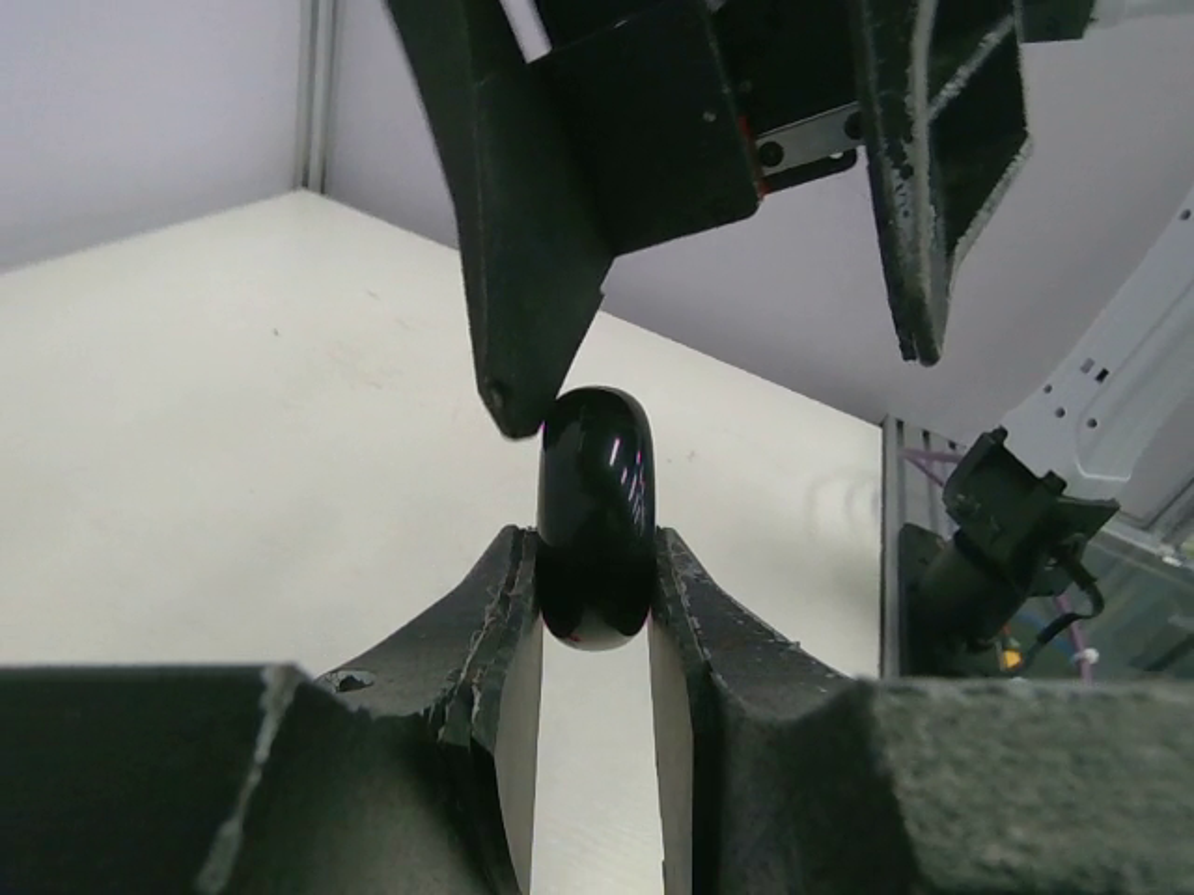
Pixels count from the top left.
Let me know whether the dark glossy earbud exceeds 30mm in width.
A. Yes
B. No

B

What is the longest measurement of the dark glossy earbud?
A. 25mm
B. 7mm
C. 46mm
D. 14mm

C

